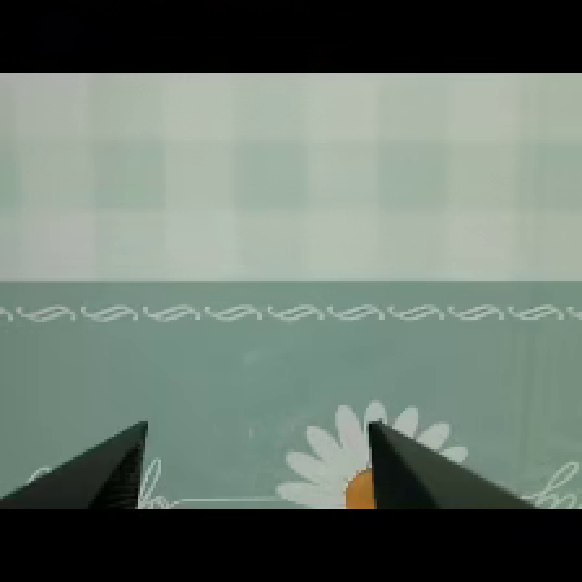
Operator: What distance separates point (x=448, y=224) from the camera?
Robot: 0.349 m
Operator: In this photo, does point (x=24, y=131) lie less than 0.5 m from the point the shot was taken from? Answer yes or no.
Robot: yes
Operator: Tell me how far into the scene point (x=445, y=448) sits, measured from the camera.
Robot: 0.367 m
